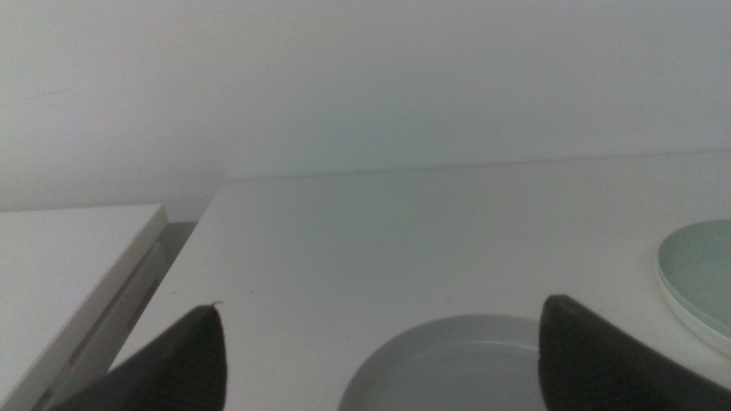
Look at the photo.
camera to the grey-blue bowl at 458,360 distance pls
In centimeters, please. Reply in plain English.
The grey-blue bowl at 458,360 lies at roughly 34.8 cm from the camera.
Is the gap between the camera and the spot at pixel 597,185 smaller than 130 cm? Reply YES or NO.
YES
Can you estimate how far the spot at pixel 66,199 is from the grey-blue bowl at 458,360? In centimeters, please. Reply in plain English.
The estimated distance from the spot at pixel 66,199 to the grey-blue bowl at 458,360 is 55.9 cm.
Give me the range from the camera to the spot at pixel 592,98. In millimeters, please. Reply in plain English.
The camera is separated from the spot at pixel 592,98 by 589 mm.
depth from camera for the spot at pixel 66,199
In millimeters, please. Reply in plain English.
The camera sees the spot at pixel 66,199 at a depth of 667 mm.
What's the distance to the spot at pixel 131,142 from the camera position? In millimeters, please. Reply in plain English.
In camera coordinates, the spot at pixel 131,142 has a depth of 628 mm.
